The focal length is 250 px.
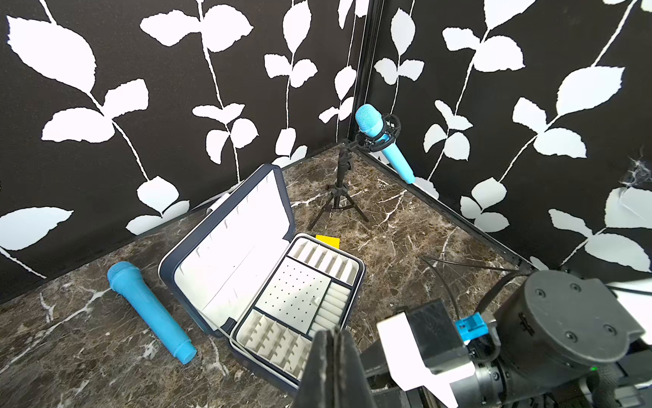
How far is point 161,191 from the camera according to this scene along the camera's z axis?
596 mm

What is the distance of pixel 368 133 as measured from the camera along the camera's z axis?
49.2cm

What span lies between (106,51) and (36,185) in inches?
9.79

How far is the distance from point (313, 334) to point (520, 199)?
604mm

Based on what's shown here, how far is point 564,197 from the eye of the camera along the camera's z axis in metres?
0.565

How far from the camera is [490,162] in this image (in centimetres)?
65.4

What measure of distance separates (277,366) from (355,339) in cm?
16.3

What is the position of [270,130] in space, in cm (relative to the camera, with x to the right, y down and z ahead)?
(-15.5, -19.3, 70.5)

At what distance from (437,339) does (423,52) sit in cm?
72.7

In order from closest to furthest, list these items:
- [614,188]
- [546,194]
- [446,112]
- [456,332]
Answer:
[456,332] → [614,188] → [546,194] → [446,112]

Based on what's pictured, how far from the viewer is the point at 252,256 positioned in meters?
0.437

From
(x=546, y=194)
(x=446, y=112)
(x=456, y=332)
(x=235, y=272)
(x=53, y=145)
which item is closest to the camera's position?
(x=456, y=332)

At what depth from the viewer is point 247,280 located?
1.410ft

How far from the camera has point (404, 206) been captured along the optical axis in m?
0.730

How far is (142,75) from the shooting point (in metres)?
0.452

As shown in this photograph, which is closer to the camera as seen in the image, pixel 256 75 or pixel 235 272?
pixel 235 272

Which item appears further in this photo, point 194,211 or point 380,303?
point 194,211

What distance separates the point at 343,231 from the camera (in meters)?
0.649

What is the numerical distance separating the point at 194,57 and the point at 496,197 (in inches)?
30.94

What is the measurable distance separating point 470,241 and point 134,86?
801 mm

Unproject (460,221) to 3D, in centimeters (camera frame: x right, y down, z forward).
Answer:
(38.1, 4.6, 70.2)

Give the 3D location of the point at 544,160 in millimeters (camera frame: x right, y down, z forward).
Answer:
(503, -94, 564)

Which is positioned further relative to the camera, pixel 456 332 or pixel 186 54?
pixel 186 54
